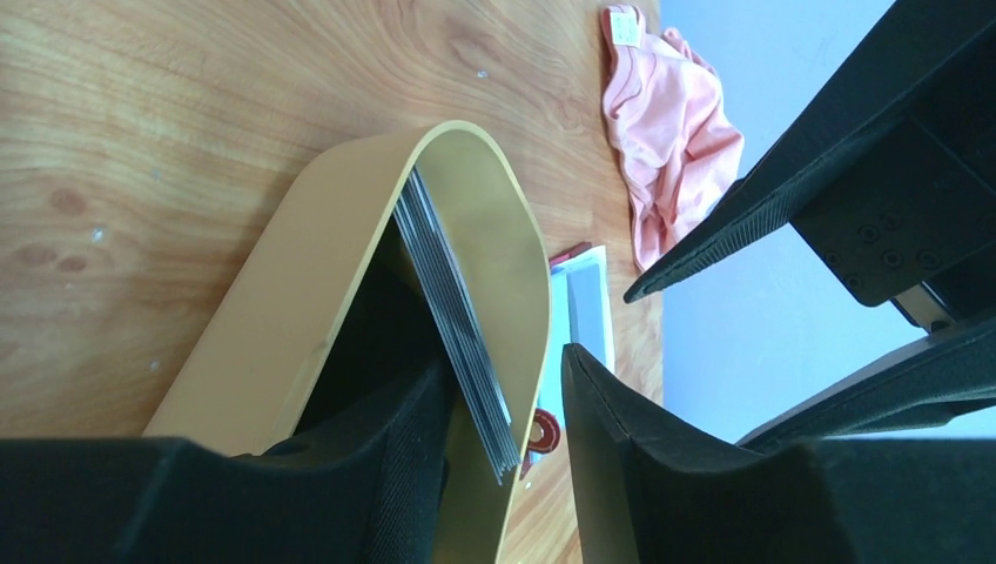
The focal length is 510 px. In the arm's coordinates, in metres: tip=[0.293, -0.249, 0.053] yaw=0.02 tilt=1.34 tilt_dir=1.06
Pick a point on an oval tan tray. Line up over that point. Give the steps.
Oval tan tray: pixel (236, 398)
Going straight down, the gripper lands at: (377, 347)
Gap right in the picture: about -0.072 m
Gap up in the picture: about -0.011 m
Picture right, in the arm's axes = (cos(yaw), sin(yaw)) = (cos(0.02), sin(0.02)) = (1.000, 0.020)
Picture up, in the arm's axes = (-sin(yaw), cos(yaw)) = (-0.020, 1.000)
Move = gap right * picture right + gap up * picture up = -0.072 * (1.000, 0.020) + (-0.011) * (-0.020, 1.000) = (-0.072, -0.012) m
Target = tip + move = (0.293, -0.249) + (-0.072, -0.012) = (0.221, -0.261) m
Distance to move = sqrt((-0.072)^2 + (-0.012)^2) = 0.073 m
Lined up before moving (within 0.02 m)? 0.073 >= 0.02, so no
